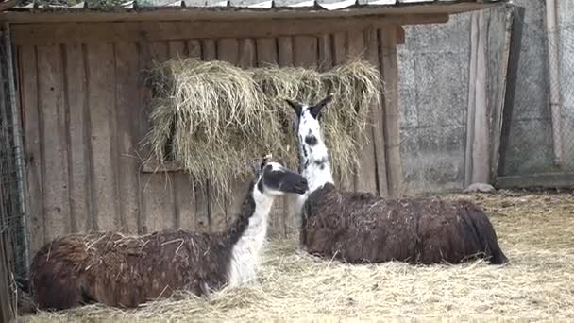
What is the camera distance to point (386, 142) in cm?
961

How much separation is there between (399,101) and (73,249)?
7189mm

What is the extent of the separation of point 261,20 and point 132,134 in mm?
1520

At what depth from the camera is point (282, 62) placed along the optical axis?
9180 mm

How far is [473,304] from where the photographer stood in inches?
261

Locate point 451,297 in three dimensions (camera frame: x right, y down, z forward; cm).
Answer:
(112, 92, 688)

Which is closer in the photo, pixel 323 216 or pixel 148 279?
pixel 148 279

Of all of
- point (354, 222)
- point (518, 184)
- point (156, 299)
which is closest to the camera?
point (156, 299)

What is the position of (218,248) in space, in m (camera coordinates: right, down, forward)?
(-0.50, 0.63, 7.37)

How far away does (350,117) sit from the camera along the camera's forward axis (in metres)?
9.20

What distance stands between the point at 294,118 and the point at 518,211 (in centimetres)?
354

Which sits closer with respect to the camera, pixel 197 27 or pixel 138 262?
pixel 138 262

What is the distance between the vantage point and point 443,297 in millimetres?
6844

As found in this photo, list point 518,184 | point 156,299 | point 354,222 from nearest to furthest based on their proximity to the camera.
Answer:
1. point 156,299
2. point 354,222
3. point 518,184

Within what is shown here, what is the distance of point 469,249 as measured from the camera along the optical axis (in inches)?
313

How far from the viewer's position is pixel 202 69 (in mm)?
8469

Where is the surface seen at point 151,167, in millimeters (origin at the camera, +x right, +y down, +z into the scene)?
(-1145, 52, 8594)

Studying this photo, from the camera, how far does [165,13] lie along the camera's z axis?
7.84 m

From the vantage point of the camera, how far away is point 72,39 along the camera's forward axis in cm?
846

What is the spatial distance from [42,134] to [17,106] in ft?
1.28

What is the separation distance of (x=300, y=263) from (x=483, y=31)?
631 centimetres

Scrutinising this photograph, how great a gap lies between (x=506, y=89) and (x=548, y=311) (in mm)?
7175

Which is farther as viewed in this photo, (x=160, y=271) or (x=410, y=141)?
(x=410, y=141)
